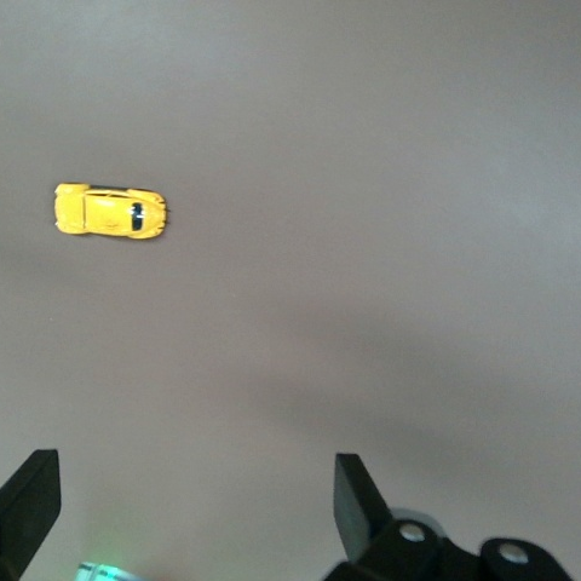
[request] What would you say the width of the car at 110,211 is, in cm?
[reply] Something like 4.3cm.
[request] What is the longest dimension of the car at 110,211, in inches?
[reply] I'd say 4.1in.
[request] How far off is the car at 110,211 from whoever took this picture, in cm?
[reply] Roughly 42.3cm from the viewpoint.
